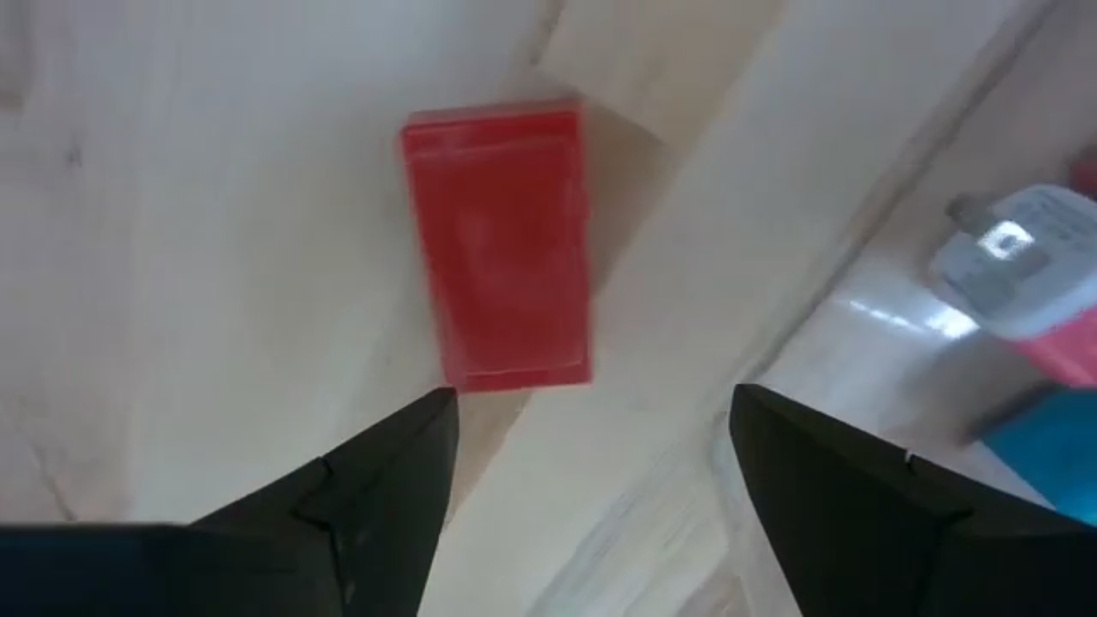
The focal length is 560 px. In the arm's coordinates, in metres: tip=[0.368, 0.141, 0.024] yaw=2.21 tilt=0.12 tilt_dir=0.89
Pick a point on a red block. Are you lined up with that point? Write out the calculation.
Red block: pixel (497, 245)
Spot straight below the gripper: (591, 342)
Gap right in the image ≈ -0.021 m
Gap up in the image ≈ 0.026 m
Image right, in the arm's axes = (cos(yaw), sin(yaw)) = (cos(2.21), sin(2.21)) = (-0.597, 0.803)
Image up, in the arm's axes = (-sin(yaw), cos(yaw)) = (-0.803, -0.597)
Move = gap right × image right + gap up × image up = -0.021 × (-0.597, 0.803) + 0.026 × (-0.803, -0.597) = (-0.008, -0.032) m
New position = tip + move = (0.368, 0.141) + (-0.008, -0.032) = (0.360, 0.109) m
Length of the move = √((-0.008)² + (-0.032)²) = 0.033 m
Lined up (within 0.02 m)? 0.033 ≥ 0.02, so no
